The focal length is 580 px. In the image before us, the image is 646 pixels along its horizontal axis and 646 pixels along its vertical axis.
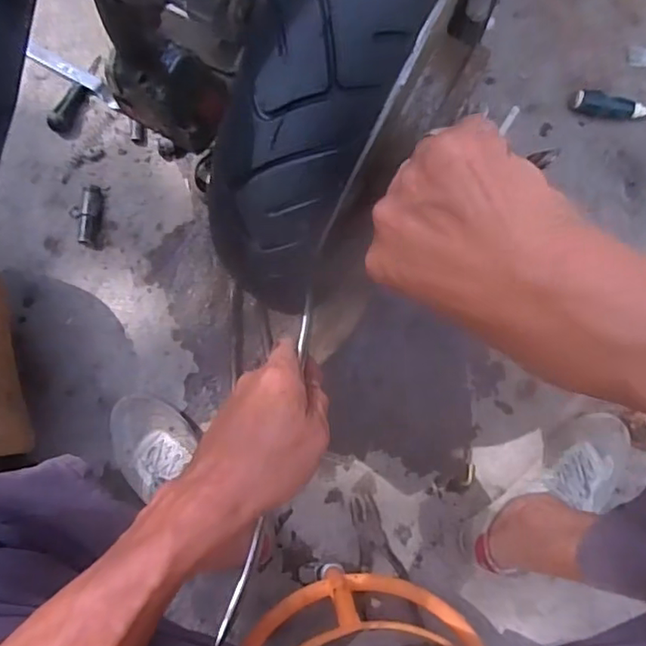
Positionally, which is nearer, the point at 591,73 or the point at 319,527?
the point at 319,527

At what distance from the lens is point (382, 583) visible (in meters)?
0.645

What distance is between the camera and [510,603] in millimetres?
726

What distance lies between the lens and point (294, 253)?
37.4 centimetres

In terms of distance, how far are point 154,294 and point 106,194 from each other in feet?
0.483

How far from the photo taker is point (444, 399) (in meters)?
0.761

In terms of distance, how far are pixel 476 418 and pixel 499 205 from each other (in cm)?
56.2

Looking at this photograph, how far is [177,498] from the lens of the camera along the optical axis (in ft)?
1.102

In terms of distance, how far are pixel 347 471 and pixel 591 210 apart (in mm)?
510

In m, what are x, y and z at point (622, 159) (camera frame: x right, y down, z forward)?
(0.422, -0.223, 0.846)

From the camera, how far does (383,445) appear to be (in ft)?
2.475

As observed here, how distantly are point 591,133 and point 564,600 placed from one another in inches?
25.23

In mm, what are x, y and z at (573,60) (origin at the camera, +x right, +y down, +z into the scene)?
(352, -364, 862)

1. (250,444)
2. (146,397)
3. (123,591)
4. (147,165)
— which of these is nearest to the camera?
(123,591)

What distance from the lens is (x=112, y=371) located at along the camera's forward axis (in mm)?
754

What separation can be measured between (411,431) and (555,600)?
0.293 m

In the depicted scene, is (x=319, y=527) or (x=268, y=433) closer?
(x=268, y=433)

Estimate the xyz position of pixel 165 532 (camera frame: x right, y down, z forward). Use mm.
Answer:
(-90, 121, 319)

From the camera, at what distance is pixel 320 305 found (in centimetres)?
77.4

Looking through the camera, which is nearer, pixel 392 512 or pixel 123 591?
pixel 123 591

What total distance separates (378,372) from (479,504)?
0.219 meters

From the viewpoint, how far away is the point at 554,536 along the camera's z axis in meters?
0.623

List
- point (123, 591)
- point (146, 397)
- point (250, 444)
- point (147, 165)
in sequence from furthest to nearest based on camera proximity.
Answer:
point (147, 165)
point (146, 397)
point (250, 444)
point (123, 591)
